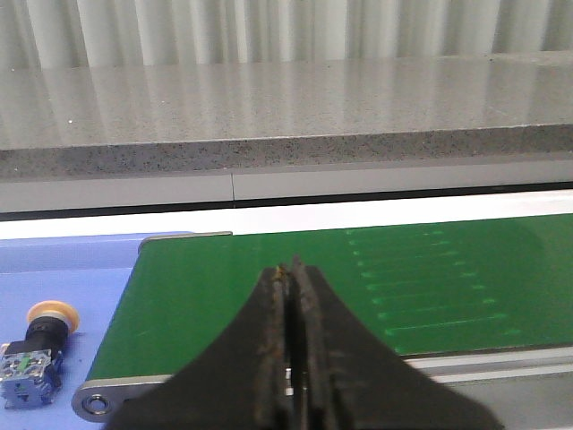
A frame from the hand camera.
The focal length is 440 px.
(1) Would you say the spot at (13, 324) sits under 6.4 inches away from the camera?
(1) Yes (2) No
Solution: (2)
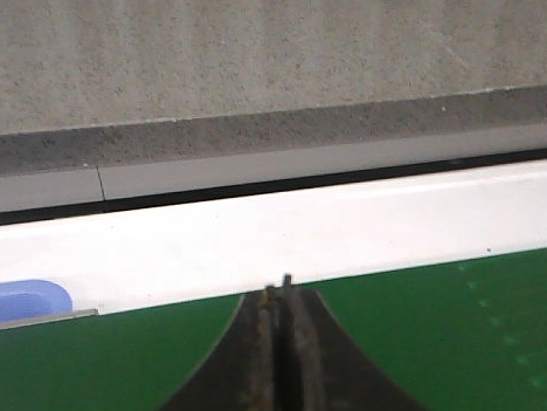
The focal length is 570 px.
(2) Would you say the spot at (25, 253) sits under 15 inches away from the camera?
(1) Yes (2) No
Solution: (2)
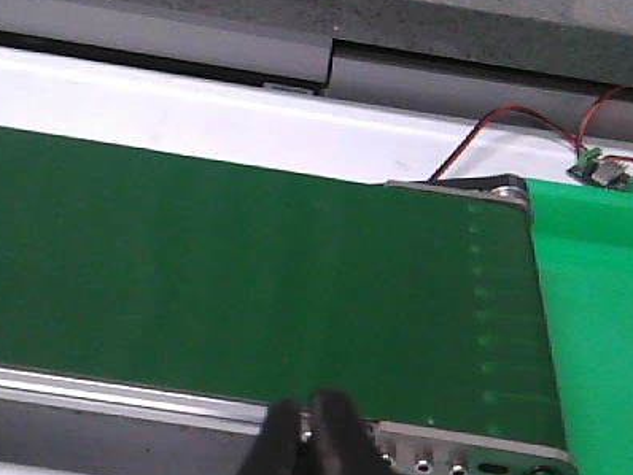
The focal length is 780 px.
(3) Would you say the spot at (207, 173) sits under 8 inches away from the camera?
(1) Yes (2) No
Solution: (2)
